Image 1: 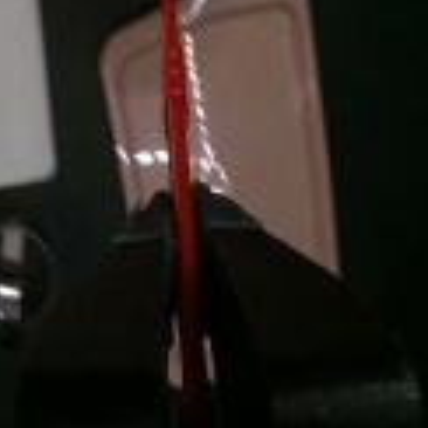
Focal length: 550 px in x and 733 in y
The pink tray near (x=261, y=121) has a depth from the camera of 398 mm.
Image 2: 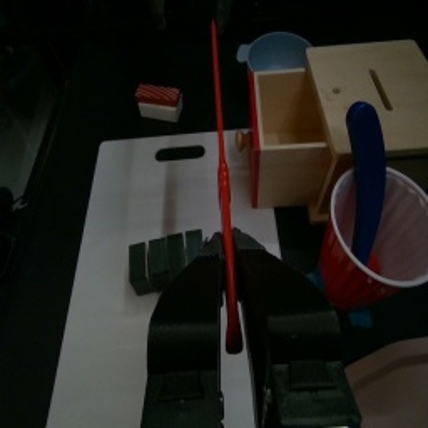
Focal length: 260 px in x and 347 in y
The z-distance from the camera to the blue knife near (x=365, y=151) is 216 mm.
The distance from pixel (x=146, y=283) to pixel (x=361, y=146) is 245 mm.
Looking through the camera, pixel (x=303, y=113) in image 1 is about 404 mm away.
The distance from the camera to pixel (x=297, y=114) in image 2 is 401 mm.
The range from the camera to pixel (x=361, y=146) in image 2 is 215 mm.
